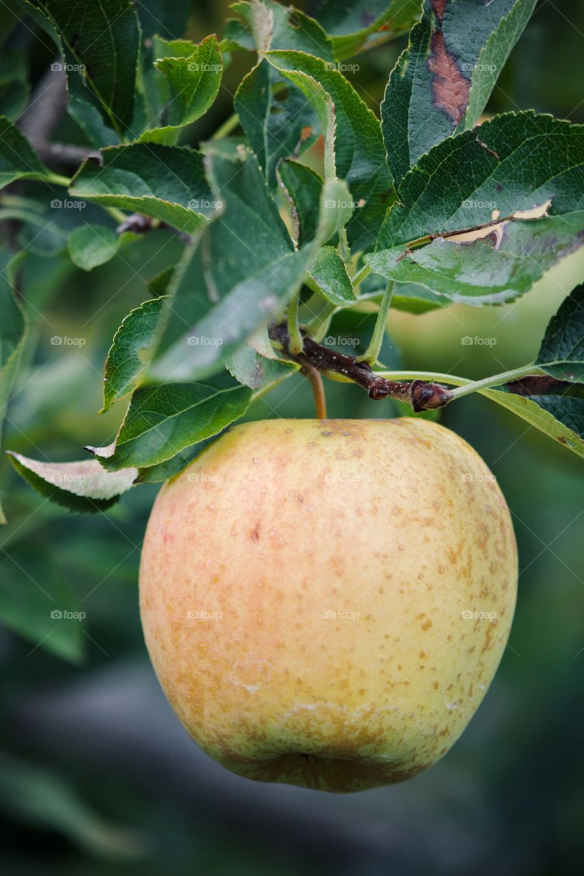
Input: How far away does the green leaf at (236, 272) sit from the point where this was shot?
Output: About 24.4 cm
